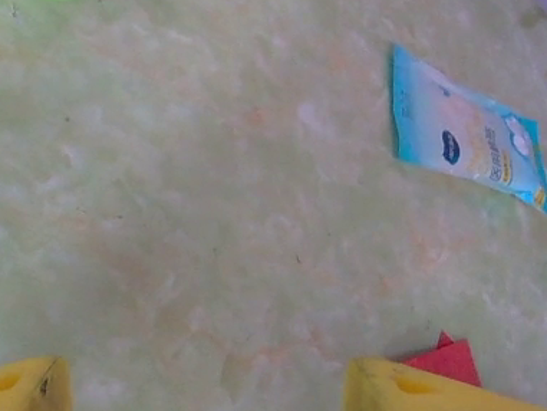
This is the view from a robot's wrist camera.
Find the gripper displacement, left-right and up-down in the camera view, that aligns it with the paper at pixel (444, 359).
[a] left: 142 mm; down: 188 mm
[b] right: 142 mm; down: 188 mm
[c] right: 142 mm; up: 188 mm
[d] left: 142 mm; up: 188 mm
=> b
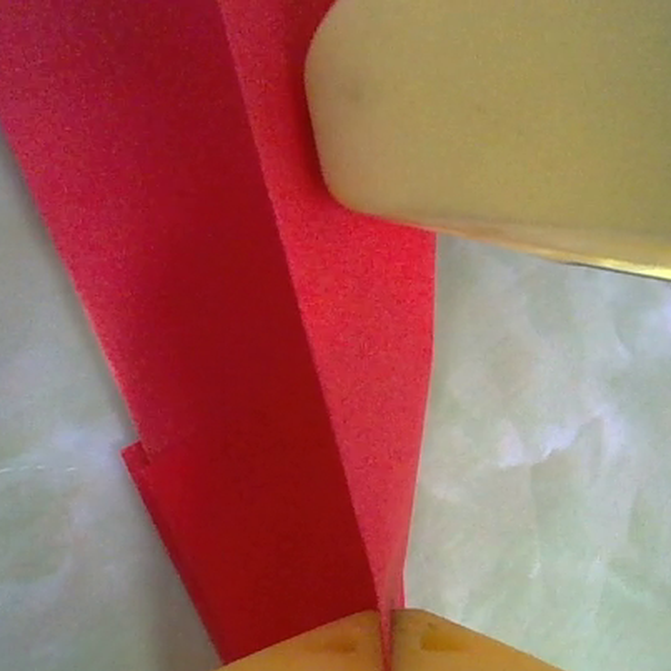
Find the gripper displacement, left-right and up-down in the camera view, that aligns it with the paper at pixel (265, 333).
[a] left: 15 mm; down: 41 mm
[b] left: 15 mm; up: 41 mm
=> b
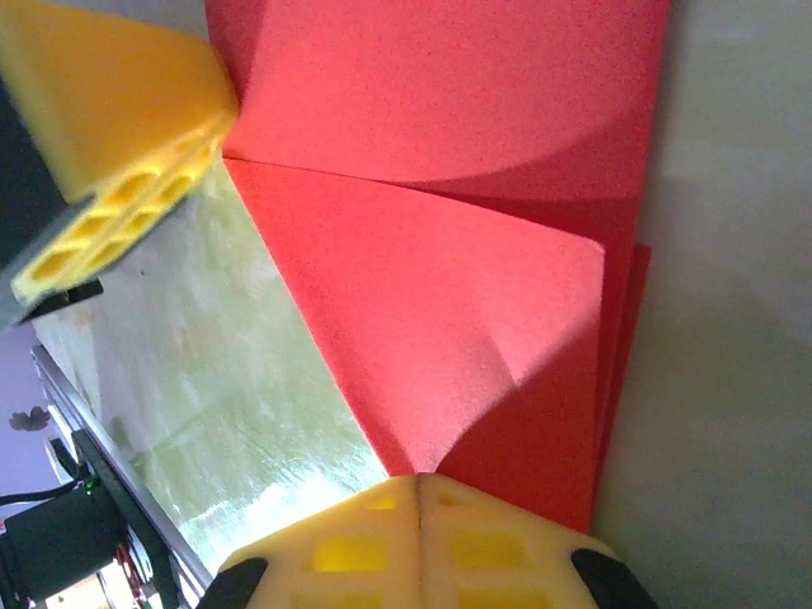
Find the gripper displacement, left-right and up-down in the camera view, that aligns it with the creased paper at pixel (471, 254).
[a] right: 7 mm; down: 49 mm
[b] right: 7 mm; up: 49 mm
=> b
